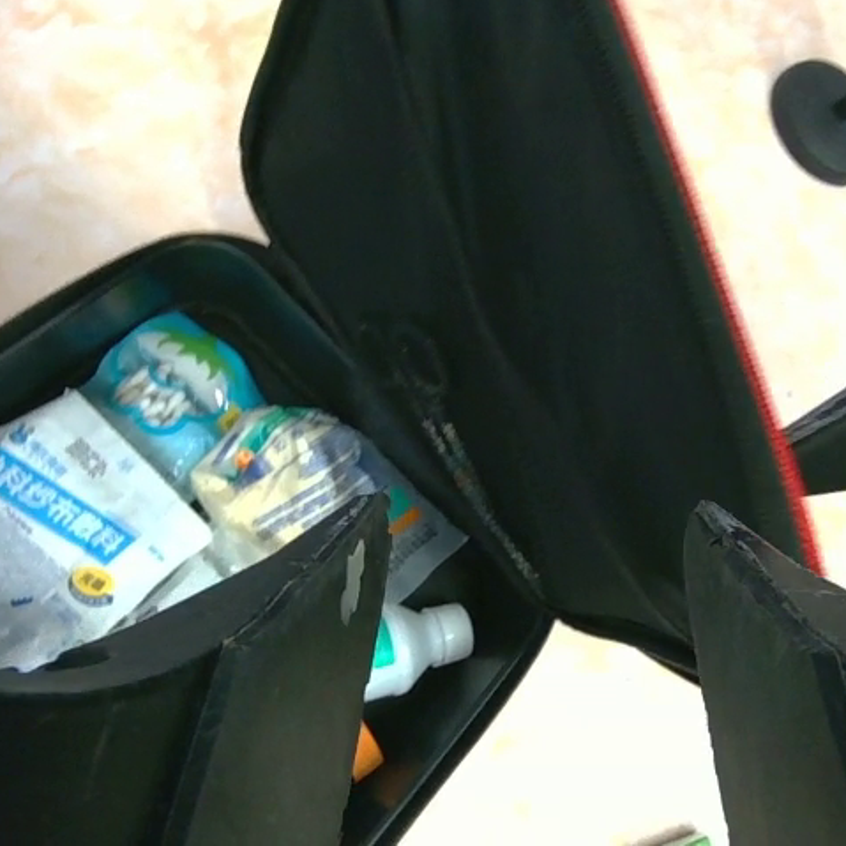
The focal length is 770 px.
Question: In this wrist-cam shot, is the white bottle right of the fingers?
Answer: No

Question: Could you tell me how far to the left or right the lid seen at x=463, y=170 is from the fingers? No need to be exact. Say it as you would aloud.
Answer: Two centimetres to the left

Question: Forward distance along the approach axis, fingertips to the white bottle? No need to be exact. Say it as you would aloud.
Answer: Eight centimetres

